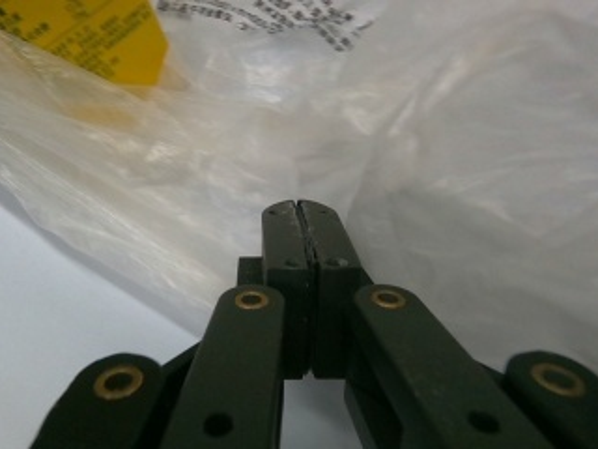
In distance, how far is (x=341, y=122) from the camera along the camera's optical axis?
11.7cm

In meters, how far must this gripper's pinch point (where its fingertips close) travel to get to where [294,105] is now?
0.045

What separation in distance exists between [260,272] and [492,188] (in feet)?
0.206

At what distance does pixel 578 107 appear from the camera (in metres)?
0.114

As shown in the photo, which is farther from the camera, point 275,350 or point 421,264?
point 421,264

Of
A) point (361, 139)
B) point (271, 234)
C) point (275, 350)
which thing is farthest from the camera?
point (361, 139)

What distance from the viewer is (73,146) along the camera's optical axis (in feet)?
0.367

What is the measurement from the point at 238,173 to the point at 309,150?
0.021 metres

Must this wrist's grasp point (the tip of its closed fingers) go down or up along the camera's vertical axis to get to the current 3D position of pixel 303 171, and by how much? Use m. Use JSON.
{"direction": "up", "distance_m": 0.023}

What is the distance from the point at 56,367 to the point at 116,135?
0.066 m

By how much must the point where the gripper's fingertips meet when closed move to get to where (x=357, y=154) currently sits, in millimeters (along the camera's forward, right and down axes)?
(1, 15, -28)

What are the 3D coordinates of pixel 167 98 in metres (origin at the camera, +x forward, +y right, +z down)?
(0.119, -0.039, -0.038)

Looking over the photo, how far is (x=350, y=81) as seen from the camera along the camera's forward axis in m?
0.123

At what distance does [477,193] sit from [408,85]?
0.039 metres

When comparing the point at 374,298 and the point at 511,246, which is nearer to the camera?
the point at 374,298

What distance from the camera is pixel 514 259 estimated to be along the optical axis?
10.1 cm

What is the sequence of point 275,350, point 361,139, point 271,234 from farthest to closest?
point 361,139 > point 271,234 > point 275,350

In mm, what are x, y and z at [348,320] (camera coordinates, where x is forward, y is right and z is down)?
(76, 9, 18)

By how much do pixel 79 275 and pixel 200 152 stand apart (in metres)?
0.046

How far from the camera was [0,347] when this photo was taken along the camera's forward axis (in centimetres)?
10.6

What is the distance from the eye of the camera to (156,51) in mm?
112

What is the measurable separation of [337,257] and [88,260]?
0.063 meters

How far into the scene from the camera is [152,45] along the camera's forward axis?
112 mm

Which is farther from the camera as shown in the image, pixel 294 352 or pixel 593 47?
pixel 593 47

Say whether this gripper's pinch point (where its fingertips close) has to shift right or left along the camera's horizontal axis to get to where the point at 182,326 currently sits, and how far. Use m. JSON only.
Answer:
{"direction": "left", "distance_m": 0.029}

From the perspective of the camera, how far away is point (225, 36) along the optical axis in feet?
0.427

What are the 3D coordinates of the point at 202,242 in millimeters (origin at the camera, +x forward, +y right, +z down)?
(105, -25, 5)
